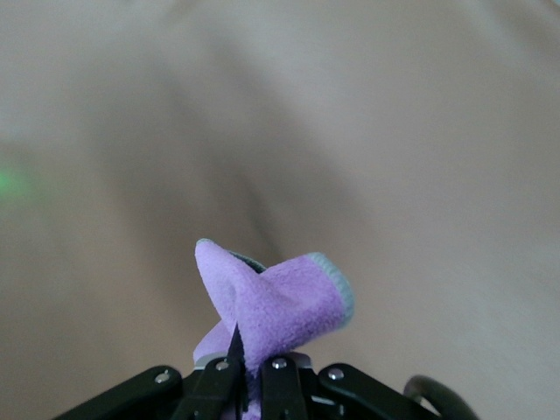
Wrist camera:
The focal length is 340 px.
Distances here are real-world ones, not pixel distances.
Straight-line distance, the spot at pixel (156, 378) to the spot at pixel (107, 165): 53.7 cm.
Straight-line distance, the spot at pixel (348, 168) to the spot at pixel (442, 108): 13.3 cm.
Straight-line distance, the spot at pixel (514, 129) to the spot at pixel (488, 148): 3.4 cm.
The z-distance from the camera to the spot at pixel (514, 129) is 38.5 cm.
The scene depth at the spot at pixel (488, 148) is 39.2 cm.
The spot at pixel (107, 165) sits 56.3 cm from the camera.
